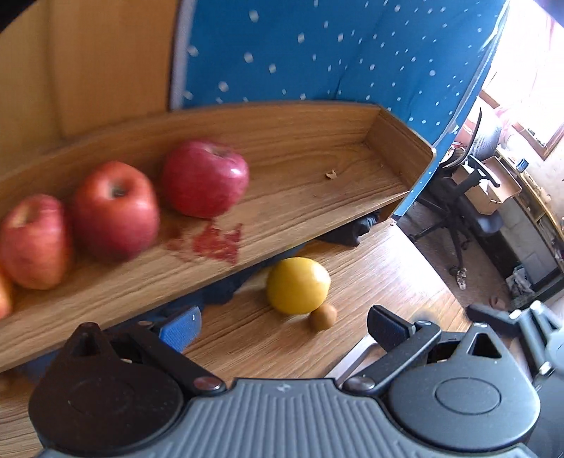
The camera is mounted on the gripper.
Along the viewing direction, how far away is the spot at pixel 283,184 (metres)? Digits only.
0.261
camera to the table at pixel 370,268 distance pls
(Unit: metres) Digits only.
0.320
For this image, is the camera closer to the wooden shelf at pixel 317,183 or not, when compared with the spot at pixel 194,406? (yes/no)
No
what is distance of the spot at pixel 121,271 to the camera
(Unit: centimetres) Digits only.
16.4
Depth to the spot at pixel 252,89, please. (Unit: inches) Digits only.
7.9
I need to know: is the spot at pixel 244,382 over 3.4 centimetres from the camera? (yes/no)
Yes
